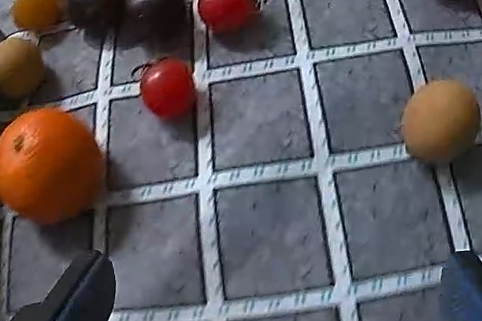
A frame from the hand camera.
1. Disregarding distance from the camera, which is smaller: the orange at (47, 165) or the brown fruit at (15, 67)?
(1) the orange
(2) the brown fruit
2
2. For the red tomato at (168, 86), the stationary target, which direction must the brown fruit at (15, 67) be moved horizontally in the image?
(1) right
(2) left
1
3. Against the orange at (47, 165), is the red tomato at (168, 86) positioned right or left in this shot?
(1) left
(2) right
2
4. To reach the brown fruit at (15, 67), which vertical direction in the picture must the orange at (47, 165) travel?
(1) up
(2) down
1
